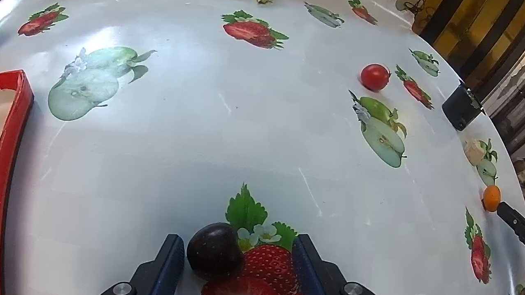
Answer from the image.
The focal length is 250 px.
1. Advising a photographer using on-camera flash on two matching objects: which risks being underexposed, the small tomato at <374, 77> or the dark plum?
The small tomato
2. Which direction, right or left from the camera's perspective, does the dark plum travel if someone pushes it directly toward the small tomato at <374, 77>?
Right
3. If something is placed just right of the small tomato at <374, 77> in the picture, is it on the side of the small tomato at <374, 77> that faces the dark plum?
No
